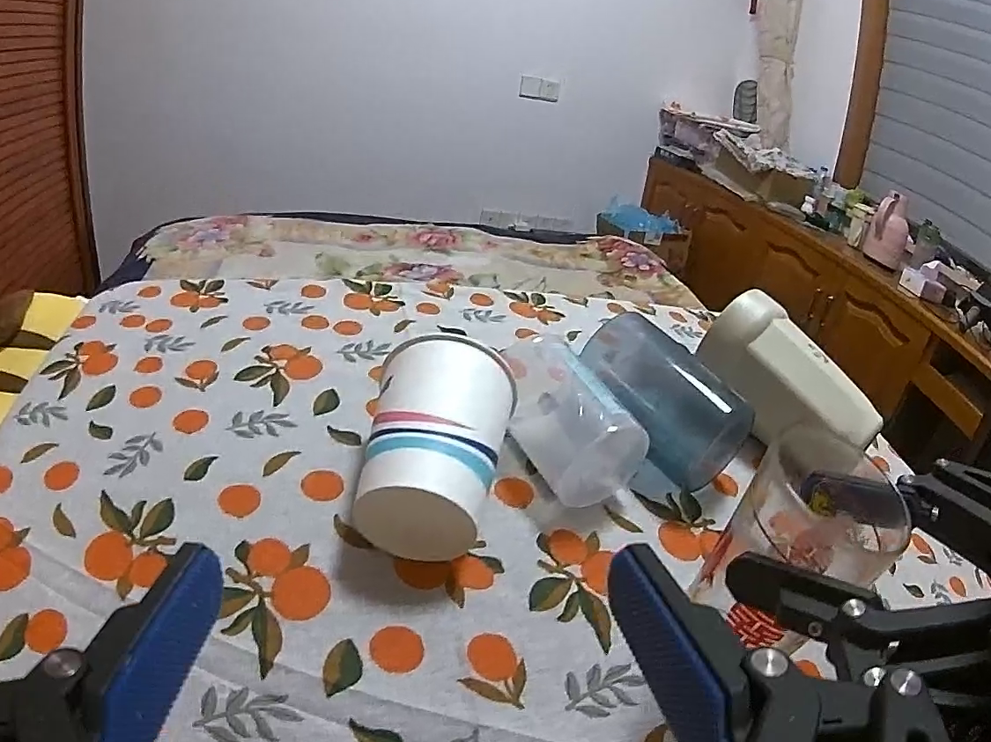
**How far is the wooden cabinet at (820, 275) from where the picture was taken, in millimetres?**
Approximately 1292 mm

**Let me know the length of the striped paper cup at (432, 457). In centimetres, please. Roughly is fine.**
Approximately 11 cm

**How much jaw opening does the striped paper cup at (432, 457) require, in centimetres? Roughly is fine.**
Approximately 6 cm

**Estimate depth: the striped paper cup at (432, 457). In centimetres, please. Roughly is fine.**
Approximately 21 cm

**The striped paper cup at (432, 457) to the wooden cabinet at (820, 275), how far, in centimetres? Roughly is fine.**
Approximately 169 cm

